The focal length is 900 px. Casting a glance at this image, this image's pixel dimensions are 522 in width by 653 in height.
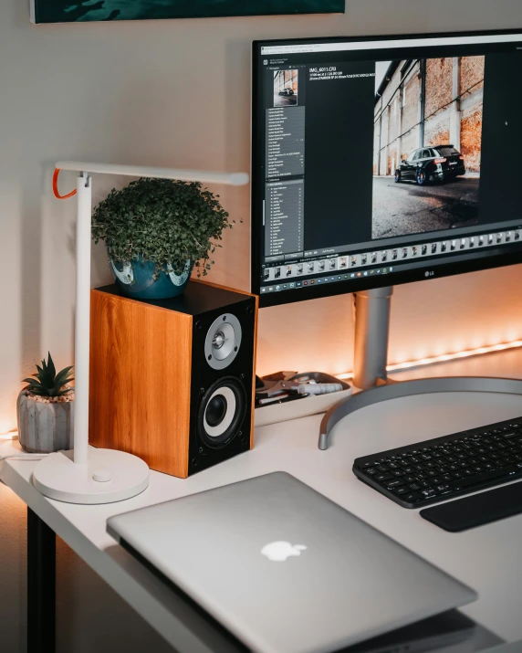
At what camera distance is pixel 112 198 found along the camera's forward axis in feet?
4.26

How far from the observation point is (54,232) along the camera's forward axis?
1347mm

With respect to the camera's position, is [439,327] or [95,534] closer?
[95,534]

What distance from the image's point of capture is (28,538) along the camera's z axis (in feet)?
4.47

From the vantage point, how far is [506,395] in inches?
62.4

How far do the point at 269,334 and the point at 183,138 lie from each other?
389 millimetres

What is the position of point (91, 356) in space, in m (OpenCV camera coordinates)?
(-0.25, 0.04, 1.32)

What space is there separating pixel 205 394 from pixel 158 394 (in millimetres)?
65

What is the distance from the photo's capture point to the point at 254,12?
56.1 inches

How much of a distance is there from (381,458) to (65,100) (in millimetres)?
689

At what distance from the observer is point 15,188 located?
1.30m

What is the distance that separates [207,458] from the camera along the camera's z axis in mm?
1268

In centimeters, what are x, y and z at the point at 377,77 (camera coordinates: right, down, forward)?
(18, -38, 137)

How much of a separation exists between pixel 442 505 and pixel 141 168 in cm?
57

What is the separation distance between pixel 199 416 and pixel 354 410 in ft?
1.17

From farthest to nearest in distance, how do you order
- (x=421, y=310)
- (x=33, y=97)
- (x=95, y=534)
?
(x=421, y=310), (x=33, y=97), (x=95, y=534)

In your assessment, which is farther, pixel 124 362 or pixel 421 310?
pixel 421 310

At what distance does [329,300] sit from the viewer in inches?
66.5

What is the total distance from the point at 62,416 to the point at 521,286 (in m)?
1.12

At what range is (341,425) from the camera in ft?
4.74

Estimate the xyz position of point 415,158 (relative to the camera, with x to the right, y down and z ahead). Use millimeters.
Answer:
(248, -269, 1440)

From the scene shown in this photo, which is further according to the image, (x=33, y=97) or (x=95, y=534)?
(x=33, y=97)

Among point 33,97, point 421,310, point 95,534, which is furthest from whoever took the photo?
point 421,310
